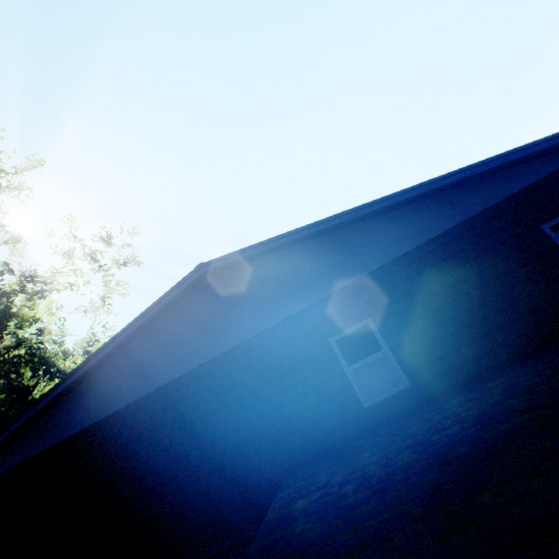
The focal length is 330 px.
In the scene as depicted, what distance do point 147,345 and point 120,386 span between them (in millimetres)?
1212

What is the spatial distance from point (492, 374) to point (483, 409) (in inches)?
68.4

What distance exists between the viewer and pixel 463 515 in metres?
2.74

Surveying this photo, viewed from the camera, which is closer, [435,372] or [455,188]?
[435,372]

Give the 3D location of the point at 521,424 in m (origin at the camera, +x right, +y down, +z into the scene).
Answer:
(2.85, 1.70, 3.74)

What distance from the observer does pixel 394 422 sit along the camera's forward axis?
6305 millimetres

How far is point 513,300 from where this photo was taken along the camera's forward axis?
21.1 feet

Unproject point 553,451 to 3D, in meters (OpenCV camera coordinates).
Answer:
(2.56, 1.61, 2.96)

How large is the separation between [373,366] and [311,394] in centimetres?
1018

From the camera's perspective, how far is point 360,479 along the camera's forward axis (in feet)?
14.9

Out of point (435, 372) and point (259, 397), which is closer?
point (435, 372)

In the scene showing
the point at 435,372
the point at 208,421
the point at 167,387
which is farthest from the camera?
the point at 167,387

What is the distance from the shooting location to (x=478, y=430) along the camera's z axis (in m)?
4.16

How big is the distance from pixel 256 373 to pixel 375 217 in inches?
185

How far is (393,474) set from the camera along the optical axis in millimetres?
4150

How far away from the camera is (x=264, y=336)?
7767mm

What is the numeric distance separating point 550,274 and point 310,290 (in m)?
4.87

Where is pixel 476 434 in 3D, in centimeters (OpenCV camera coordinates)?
(251, 198, 408)

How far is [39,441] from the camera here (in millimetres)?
8651

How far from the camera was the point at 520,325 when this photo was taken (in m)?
6.24

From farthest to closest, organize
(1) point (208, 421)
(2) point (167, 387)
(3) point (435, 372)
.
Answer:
(2) point (167, 387) > (1) point (208, 421) > (3) point (435, 372)

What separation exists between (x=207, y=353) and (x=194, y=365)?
41 centimetres

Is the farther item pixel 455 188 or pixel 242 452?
pixel 455 188
